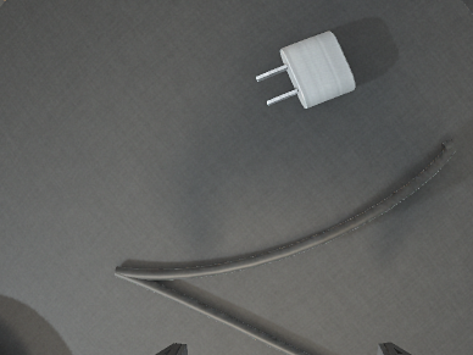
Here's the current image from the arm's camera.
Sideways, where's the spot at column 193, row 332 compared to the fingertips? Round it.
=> left 5 centimetres
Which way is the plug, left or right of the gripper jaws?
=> right
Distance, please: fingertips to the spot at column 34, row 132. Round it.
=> ~18 centimetres
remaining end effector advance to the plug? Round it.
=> ~3 centimetres
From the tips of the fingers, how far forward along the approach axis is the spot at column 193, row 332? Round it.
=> ~5 centimetres
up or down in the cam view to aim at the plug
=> up
